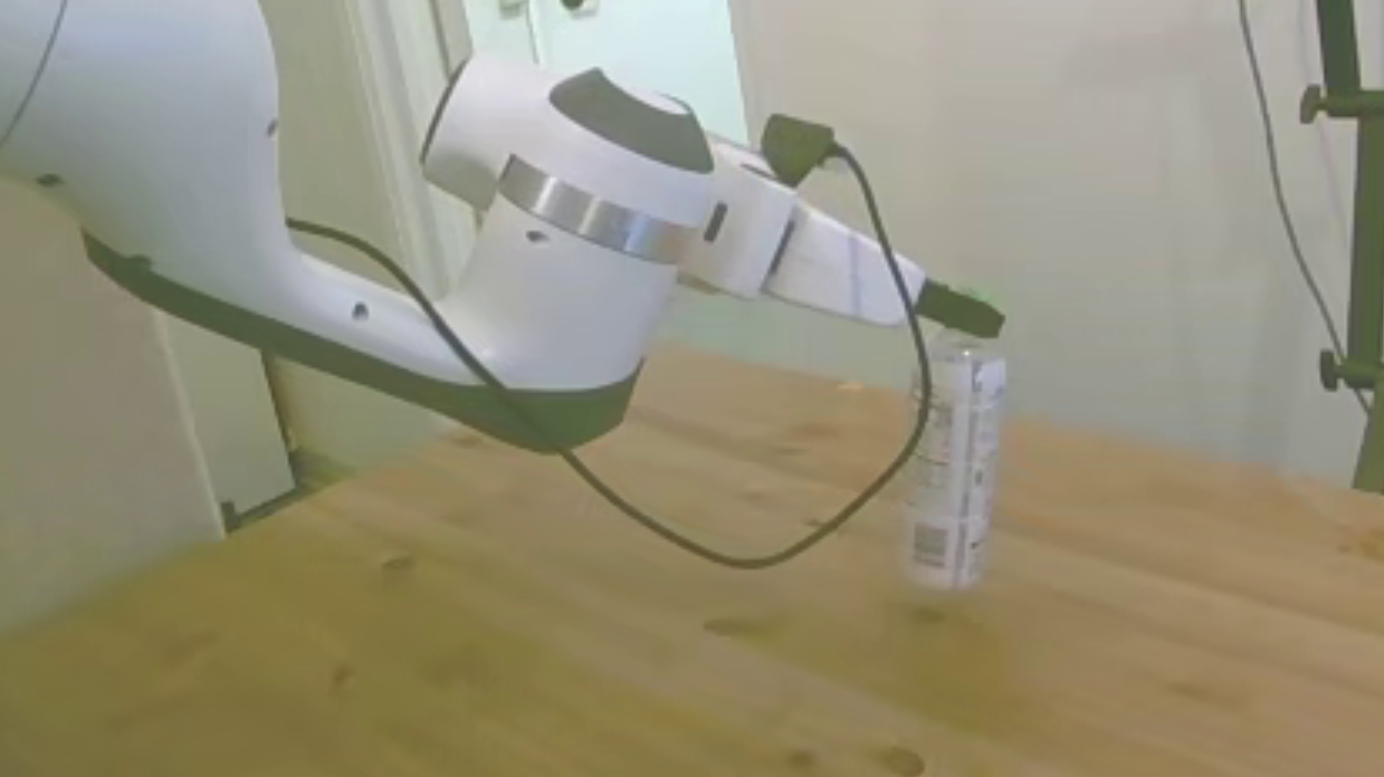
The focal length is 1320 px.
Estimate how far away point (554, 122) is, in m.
0.609
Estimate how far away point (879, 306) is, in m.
0.694
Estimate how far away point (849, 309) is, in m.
0.689
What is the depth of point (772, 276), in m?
0.692
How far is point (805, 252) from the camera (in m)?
0.685
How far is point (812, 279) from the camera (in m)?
0.684
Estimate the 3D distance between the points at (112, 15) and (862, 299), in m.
0.375
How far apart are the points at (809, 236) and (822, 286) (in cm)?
2.7
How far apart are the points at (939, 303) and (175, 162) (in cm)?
44.2
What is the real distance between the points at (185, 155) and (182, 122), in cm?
1.4
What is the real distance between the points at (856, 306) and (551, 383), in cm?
16.6
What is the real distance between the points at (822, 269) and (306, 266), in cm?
25.4
